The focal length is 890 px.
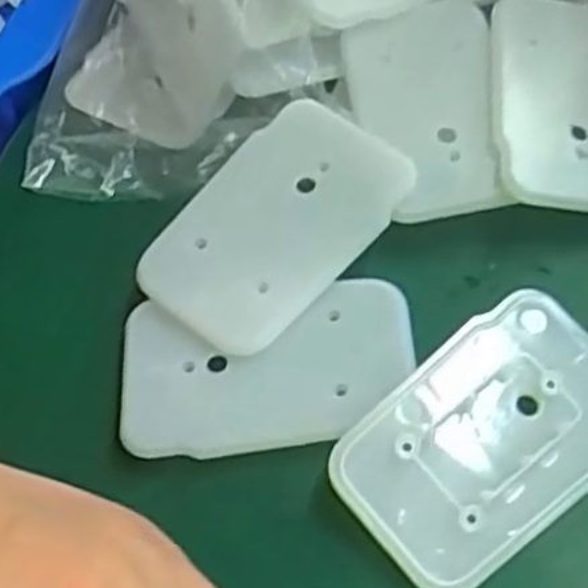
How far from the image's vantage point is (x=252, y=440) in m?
0.200

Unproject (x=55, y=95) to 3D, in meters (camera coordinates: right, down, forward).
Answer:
(-0.068, -0.057, 0.268)

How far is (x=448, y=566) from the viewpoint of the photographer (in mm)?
184

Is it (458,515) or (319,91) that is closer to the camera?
(458,515)

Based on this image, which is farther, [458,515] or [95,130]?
[95,130]

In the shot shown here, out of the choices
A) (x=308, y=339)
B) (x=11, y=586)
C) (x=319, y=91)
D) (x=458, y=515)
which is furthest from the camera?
(x=319, y=91)

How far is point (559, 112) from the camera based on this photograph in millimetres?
227

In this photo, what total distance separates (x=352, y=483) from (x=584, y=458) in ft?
0.169

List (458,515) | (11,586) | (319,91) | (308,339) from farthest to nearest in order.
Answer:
(319,91)
(308,339)
(458,515)
(11,586)

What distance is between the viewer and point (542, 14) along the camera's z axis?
24.2cm

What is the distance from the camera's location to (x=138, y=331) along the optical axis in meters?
0.223

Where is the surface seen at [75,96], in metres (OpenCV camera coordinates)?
(-0.062, -0.056, 0.265)

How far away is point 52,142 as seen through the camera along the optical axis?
0.260 metres

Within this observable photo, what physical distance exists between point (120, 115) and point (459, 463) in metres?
0.139

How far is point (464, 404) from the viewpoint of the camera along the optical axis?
19.7 cm

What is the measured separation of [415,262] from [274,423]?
2.31 inches

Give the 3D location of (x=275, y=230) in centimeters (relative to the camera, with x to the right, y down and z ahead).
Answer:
(-0.5, -1.6, 22.4)

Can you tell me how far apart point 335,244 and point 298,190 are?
0.018 metres

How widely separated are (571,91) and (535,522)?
112 millimetres

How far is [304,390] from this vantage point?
0.205 meters

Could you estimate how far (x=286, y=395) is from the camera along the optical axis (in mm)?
205

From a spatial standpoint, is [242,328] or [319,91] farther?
[319,91]

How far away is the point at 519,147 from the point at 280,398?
0.087m
